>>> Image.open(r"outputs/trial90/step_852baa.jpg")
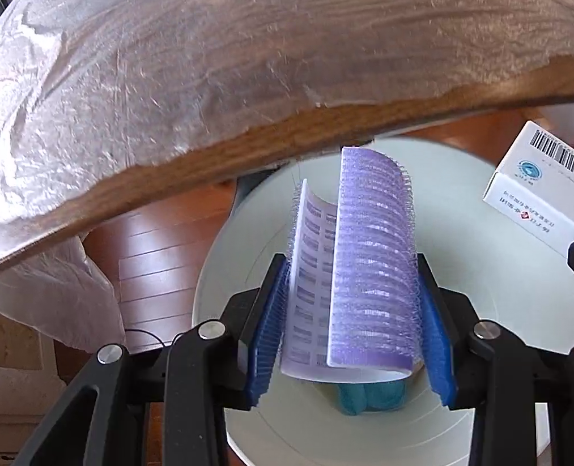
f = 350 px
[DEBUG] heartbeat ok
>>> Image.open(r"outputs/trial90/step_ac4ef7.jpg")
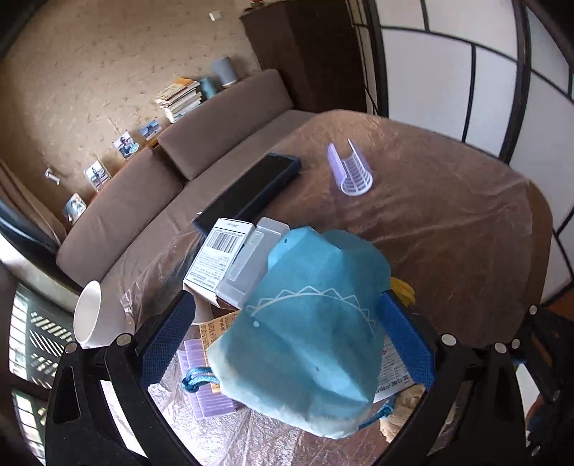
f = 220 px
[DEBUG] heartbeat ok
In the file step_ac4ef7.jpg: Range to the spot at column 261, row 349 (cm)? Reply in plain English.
I'd say 9.7 centimetres.

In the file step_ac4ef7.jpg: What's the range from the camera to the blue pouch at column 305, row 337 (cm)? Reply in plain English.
The blue pouch at column 305, row 337 sits about 9.8 centimetres away.

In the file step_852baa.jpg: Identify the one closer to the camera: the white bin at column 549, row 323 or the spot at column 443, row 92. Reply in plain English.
That's the spot at column 443, row 92.

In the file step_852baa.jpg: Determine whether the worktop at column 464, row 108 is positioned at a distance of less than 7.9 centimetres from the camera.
No.

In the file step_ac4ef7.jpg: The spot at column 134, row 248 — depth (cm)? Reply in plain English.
Roughly 103.7 centimetres.

